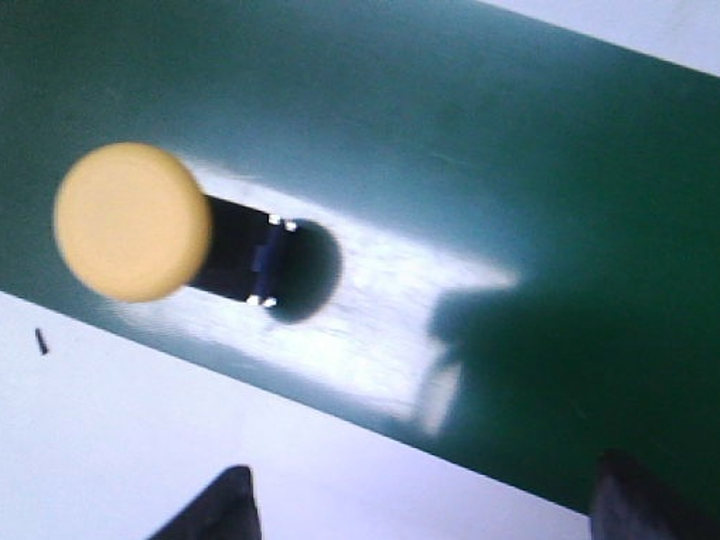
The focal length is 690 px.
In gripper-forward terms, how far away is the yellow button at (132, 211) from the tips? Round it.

About 2 in

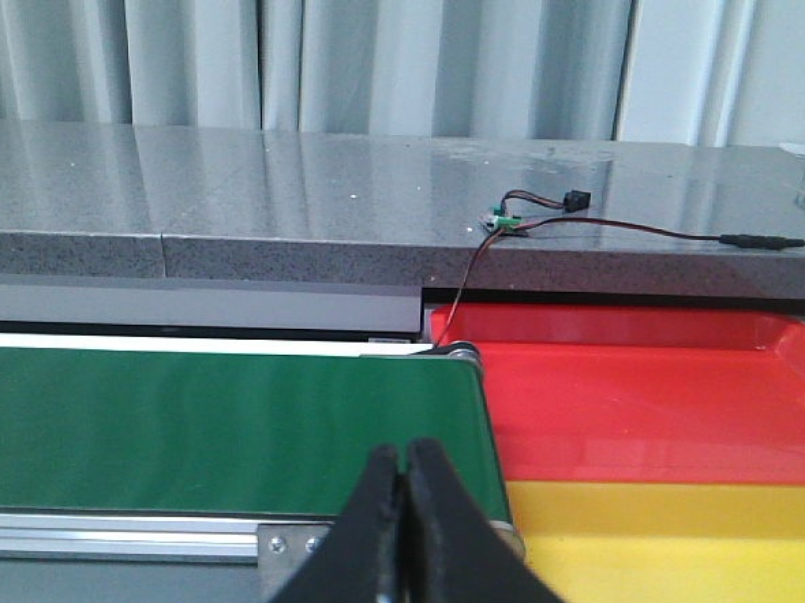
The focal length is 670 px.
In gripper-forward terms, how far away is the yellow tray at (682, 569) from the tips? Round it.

About 7 in

